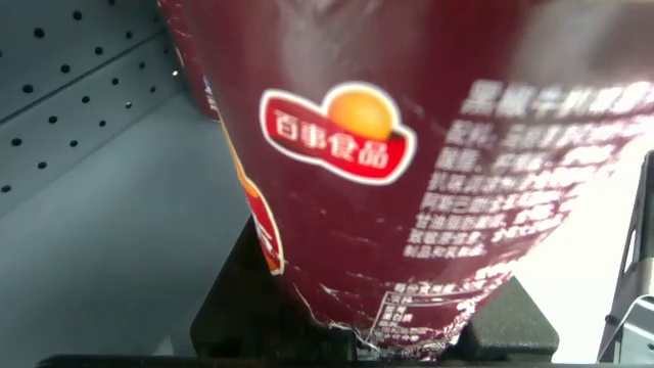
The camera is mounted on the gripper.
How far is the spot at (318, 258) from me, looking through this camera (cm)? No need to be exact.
I'd say 6 centimetres.

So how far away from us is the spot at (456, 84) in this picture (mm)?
33 millimetres or so.

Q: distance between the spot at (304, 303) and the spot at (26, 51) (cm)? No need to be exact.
23 centimetres or so.

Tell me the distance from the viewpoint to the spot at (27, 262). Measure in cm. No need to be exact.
21 centimetres, roughly.

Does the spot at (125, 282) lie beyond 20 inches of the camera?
Nope.

